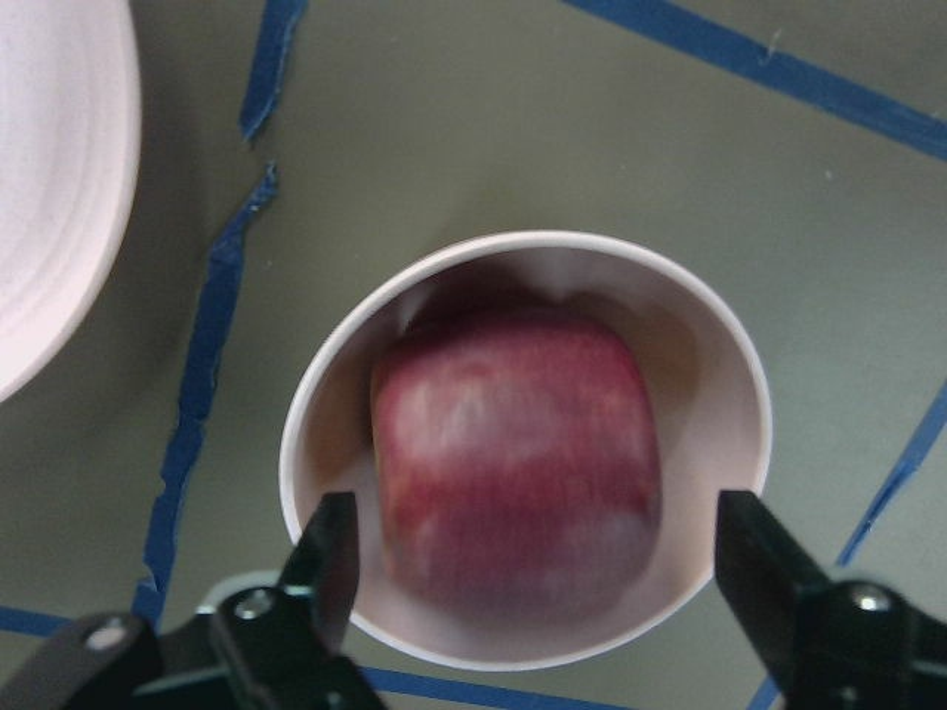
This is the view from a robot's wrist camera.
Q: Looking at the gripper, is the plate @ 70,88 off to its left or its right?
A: Left
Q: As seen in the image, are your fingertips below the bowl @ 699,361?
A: Yes
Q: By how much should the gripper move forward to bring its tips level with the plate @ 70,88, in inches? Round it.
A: Approximately 1 inch
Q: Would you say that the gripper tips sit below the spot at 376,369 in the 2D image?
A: Yes
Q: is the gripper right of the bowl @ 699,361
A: No
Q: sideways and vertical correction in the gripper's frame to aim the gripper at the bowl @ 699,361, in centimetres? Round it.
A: Right 4 centimetres; up 3 centimetres
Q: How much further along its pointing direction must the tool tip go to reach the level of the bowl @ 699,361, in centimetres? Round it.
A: Approximately 3 centimetres
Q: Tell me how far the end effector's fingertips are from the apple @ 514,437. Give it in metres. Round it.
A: Approximately 0.02 metres
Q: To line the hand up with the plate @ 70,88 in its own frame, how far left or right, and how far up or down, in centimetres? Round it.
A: Left 11 centimetres; up 10 centimetres
